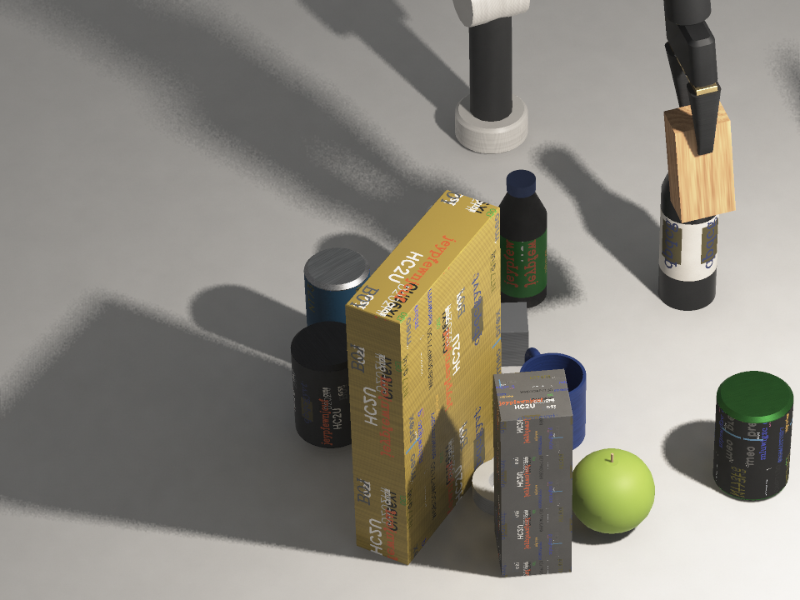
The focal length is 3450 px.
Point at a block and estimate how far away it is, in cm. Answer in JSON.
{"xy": [697, 172], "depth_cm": 324.6}
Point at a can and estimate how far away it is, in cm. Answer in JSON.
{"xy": [322, 384], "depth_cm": 336.5}
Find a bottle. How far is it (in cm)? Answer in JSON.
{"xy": [522, 242], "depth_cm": 352.1}
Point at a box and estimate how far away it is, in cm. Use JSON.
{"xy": [424, 374], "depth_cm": 318.5}
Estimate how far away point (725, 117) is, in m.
3.221
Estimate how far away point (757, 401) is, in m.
3.298
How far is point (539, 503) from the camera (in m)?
3.221
